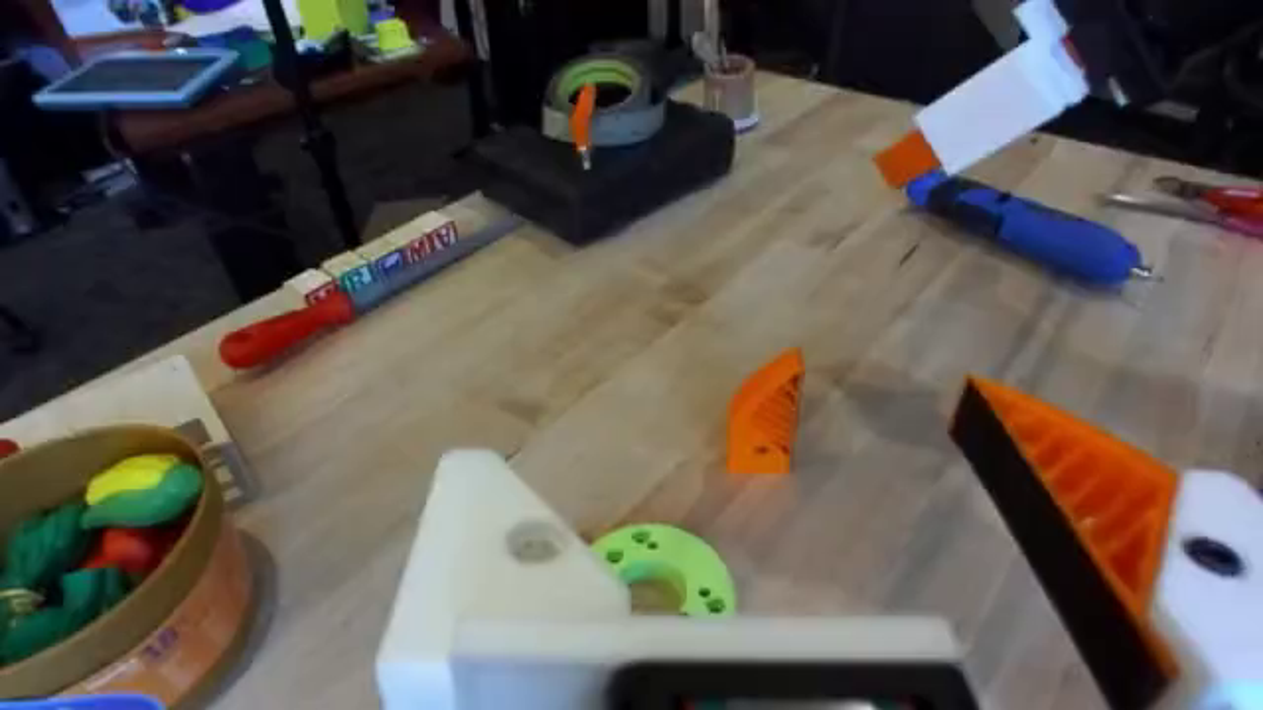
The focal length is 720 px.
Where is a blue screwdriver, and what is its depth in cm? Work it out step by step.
Pixel: (1072, 245)
Edge pixels: (1020, 253), (1040, 206)
Size in pixels = √((1040 - 1020)² + (253 - 206)²) = 51 px
Physical size ≈ 4.2 cm
Depth = focal length · physical size / size in pixels = 720 · 4.2 / 51 = 59.3 cm
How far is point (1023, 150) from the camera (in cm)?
80.4
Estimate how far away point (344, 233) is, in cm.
88.0
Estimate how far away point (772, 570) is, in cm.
40.4
